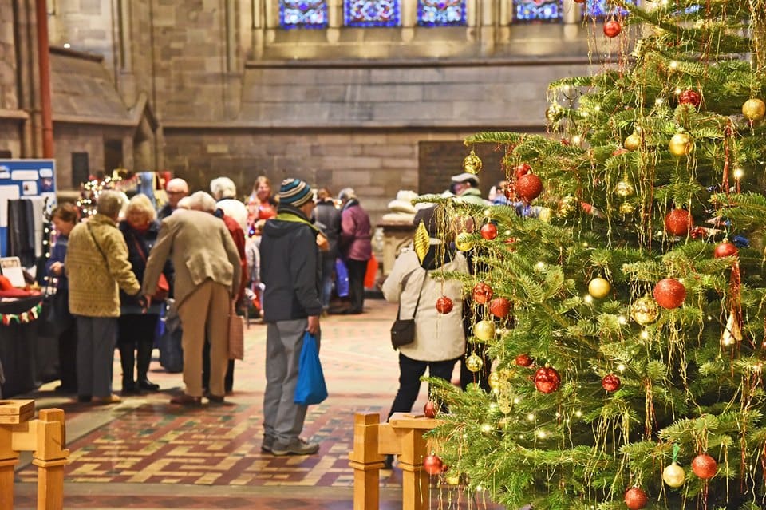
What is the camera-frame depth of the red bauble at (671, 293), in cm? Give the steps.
Opposite edges: (652, 293), (686, 293)
Physical size parallel to the image plane: about 8.2 cm
Apparent size = 686 - 652 = 34 px
Focal length: about 1150 px
Distance from the camera = focal length * physical size / apparent size = 1150 * 8.2 / 34 = 277.4 cm
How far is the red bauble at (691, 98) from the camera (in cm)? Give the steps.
Opposite edges: (678, 98), (701, 98)
Physical size parallel to the image plane: about 6.1 cm
Apparent size = 701 - 678 = 23 px
Distance from the camera = focal length * physical size / apparent size = 1150 * 6.1 / 23 = 305.0 cm
